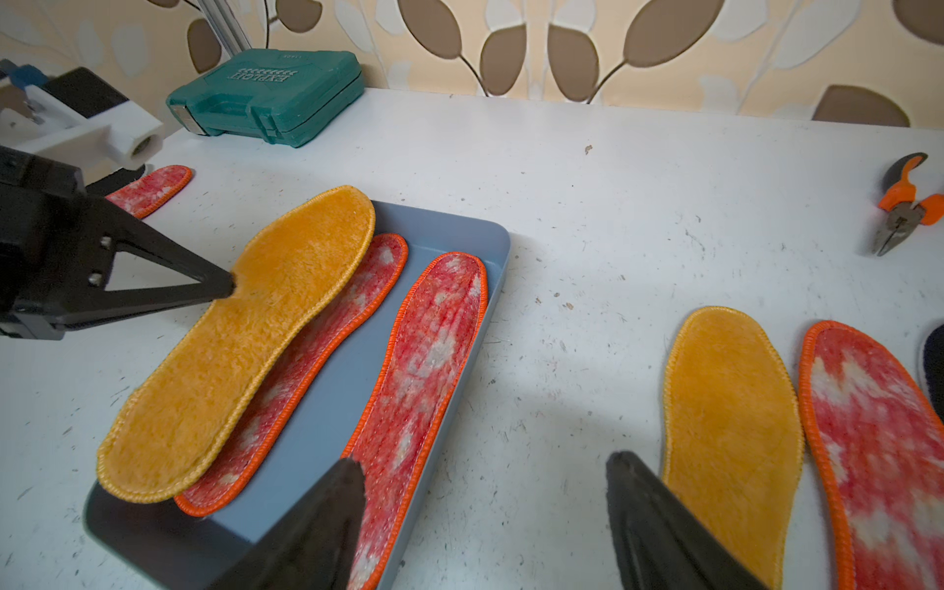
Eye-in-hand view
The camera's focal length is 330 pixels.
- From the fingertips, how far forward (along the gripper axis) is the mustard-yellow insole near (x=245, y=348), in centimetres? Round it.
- 14 cm
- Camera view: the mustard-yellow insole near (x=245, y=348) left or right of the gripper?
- left
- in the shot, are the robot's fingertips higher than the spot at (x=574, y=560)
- yes
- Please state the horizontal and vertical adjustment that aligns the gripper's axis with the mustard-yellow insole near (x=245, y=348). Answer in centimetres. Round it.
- left by 18 cm, down by 6 cm
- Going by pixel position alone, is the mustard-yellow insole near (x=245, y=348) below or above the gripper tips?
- above
